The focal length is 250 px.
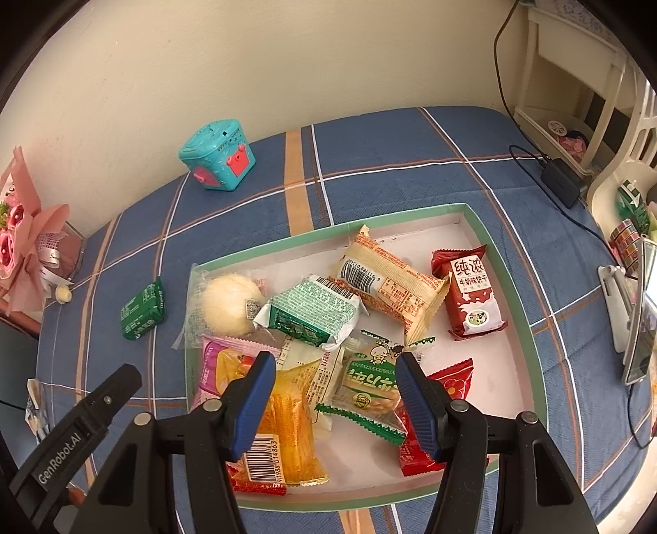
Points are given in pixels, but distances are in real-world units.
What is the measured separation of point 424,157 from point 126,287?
46.7 cm

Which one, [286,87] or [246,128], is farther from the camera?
[246,128]

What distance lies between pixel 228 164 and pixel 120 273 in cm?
25.3

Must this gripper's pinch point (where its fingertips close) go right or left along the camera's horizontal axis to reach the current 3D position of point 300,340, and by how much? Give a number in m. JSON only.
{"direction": "left", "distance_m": 0.026}

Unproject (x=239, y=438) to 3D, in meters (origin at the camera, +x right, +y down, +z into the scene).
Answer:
(-0.029, 0.047, 0.066)

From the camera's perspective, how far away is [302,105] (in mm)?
349

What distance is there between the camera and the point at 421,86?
1.074 ft

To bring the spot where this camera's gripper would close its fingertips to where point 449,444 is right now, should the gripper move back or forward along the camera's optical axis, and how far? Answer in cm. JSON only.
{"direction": "back", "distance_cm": 7.0}

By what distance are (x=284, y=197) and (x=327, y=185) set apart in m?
0.053

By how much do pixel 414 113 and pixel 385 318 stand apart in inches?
14.39

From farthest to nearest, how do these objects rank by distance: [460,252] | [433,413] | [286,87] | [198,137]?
[286,87] → [198,137] → [460,252] → [433,413]

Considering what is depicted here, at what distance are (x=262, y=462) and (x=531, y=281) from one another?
28.5cm

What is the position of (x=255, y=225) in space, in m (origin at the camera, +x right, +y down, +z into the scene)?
(-0.090, -0.074, 0.278)

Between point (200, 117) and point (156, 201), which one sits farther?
point (156, 201)

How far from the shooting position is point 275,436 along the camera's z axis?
134 mm

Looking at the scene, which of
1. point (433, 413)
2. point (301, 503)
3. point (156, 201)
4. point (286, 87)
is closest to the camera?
point (433, 413)

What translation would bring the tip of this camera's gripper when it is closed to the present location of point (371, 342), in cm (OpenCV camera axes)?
(2.8, 0.4, 6.0)

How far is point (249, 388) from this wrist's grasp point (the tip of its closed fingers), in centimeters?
5.5

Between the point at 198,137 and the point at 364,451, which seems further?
the point at 198,137

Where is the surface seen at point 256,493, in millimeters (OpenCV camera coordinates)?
(-66, 176, 158)

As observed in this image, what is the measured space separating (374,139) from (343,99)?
4.99 inches

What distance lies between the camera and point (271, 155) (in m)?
0.340

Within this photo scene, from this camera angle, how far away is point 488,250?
0.200 m

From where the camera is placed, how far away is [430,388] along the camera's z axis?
8.2cm

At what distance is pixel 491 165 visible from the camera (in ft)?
0.883

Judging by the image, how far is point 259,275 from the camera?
0.815 ft

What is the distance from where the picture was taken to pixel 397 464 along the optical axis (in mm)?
162
